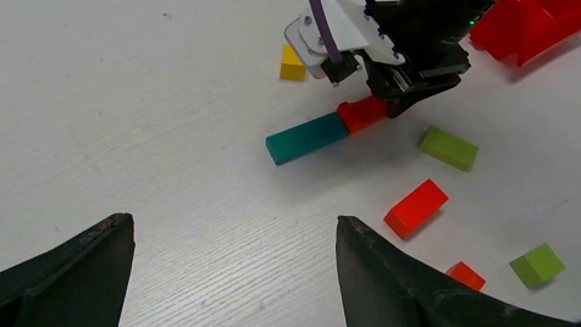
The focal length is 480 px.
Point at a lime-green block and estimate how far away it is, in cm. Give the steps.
Position in the image: (442, 145)
Edges: (425, 138), (474, 160)
Size in pixels = sqrt((474 - 425)^2 + (160 - 138)^2) = 54 px
True size: about 5.0 cm
Distance from the camera = focal length * true size / size in pixels = 480 * 5.0 / 54 = 44.4 cm
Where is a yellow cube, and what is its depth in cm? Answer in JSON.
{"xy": [289, 70], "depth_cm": 48.5}
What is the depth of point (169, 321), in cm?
38.8
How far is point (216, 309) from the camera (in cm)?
39.3
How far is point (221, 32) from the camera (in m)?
0.520
